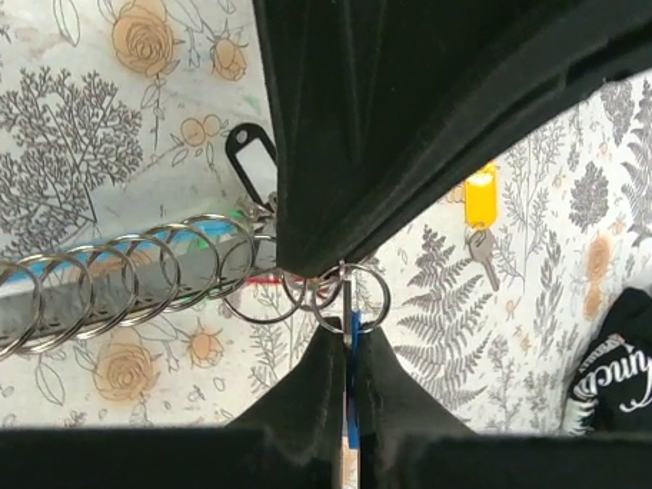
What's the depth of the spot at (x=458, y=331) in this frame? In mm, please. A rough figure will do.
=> 387 millimeters
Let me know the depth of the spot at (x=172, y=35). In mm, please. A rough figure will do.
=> 251 millimeters
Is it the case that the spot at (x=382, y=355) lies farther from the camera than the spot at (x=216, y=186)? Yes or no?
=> No
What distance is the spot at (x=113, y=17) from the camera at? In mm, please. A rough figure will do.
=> 237 millimeters
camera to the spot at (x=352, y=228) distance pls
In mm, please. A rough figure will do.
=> 121 millimeters
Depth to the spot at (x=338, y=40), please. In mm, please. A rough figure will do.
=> 110 millimeters
